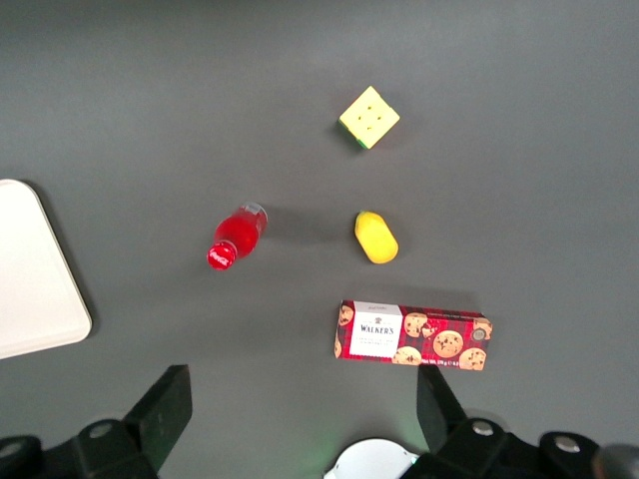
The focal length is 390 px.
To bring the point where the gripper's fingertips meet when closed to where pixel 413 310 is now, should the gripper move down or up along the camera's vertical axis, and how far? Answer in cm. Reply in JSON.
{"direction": "down", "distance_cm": 6.1}

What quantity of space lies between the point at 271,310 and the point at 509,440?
1.808ft

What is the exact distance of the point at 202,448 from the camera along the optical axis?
0.695 meters

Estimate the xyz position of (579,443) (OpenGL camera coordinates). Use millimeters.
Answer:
(57, -45, -85)

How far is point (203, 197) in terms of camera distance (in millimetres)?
572

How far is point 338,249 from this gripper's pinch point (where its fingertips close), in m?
0.449

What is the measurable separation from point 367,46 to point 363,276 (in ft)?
1.105

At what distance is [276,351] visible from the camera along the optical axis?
2.120 ft

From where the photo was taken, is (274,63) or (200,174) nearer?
(274,63)

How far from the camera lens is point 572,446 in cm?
8.4

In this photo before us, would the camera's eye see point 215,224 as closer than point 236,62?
No

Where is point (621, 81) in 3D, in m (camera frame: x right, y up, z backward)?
(0.427, 0.228, -0.547)

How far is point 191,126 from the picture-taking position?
21.43 inches

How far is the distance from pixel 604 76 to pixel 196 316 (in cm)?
71.1

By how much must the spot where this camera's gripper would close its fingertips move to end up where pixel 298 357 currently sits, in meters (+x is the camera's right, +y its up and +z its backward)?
(-0.035, -0.146, -0.495)

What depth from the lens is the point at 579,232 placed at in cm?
60.6

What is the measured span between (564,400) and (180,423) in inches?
30.60

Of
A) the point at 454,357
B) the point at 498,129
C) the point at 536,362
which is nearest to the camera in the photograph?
the point at 498,129

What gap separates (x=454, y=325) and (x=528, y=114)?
33.3 cm

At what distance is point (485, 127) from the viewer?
55.8 cm

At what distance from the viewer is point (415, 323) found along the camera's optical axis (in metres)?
0.595

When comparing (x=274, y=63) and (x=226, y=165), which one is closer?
(x=274, y=63)

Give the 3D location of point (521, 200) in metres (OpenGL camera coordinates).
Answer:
(0.304, 0.061, -0.589)

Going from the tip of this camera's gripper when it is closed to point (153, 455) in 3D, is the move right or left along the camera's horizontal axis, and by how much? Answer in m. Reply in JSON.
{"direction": "left", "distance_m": 0.041}

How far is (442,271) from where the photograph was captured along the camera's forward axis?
24.27 inches

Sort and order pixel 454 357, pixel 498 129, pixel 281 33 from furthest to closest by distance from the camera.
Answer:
pixel 454 357 > pixel 498 129 > pixel 281 33

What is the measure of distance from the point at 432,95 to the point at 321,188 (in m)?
0.205
